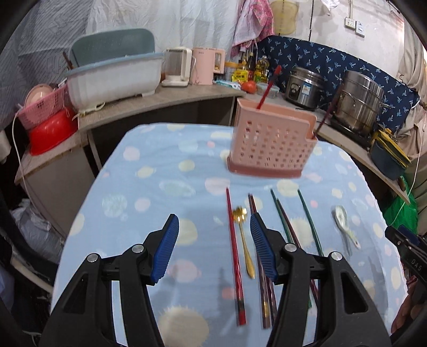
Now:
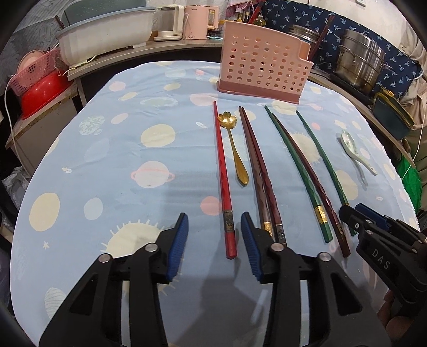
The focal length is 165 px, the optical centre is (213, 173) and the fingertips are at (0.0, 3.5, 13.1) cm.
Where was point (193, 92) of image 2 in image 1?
[207, 176]
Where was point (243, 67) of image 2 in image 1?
[254, 152]
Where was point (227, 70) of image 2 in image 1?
[239, 154]
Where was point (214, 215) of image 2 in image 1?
[231, 300]
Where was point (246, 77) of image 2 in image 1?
[256, 160]
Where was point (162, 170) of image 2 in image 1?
[191, 267]
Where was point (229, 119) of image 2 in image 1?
[241, 216]
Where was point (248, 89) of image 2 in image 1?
[256, 170]
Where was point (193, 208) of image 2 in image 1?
[216, 296]
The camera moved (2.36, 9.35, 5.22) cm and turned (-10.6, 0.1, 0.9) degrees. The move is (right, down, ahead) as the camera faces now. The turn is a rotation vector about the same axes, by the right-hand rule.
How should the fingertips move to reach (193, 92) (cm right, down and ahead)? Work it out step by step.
In image 1: (207, 176)
Lens distortion: too large to triangulate
Depth by eye ≈ 27.8 cm
Right of the camera ≈ -3.8 cm
Down from the camera ≈ -14.9 cm
Offset = (right, down, depth) - fingertips = (-3.8, -14.9, 27.8) - (0.0, 3.5, 13.1) = (-3.8, -18.4, 14.7) cm
Between the fingers? no
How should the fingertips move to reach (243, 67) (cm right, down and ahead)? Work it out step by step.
In image 1: (254, 152)
Lens distortion: too large to triangulate
Depth by eye ≈ 25.3 cm
Right of the camera ≈ 5.5 cm
Down from the camera ≈ -19.4 cm
Offset = (right, down, depth) - fingertips = (5.5, -19.4, 25.3) - (0.0, 3.5, 13.1) = (5.5, -22.9, 12.2) cm
Between the fingers? no
